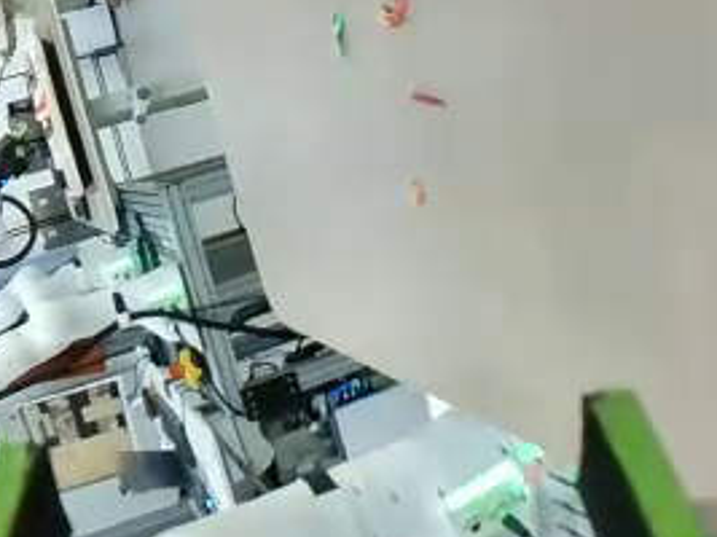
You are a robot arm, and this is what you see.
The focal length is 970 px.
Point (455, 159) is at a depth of 56.9cm.
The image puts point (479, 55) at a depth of 50.2cm.
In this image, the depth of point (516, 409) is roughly 59.8cm.
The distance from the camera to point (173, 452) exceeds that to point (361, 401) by 57.6cm.
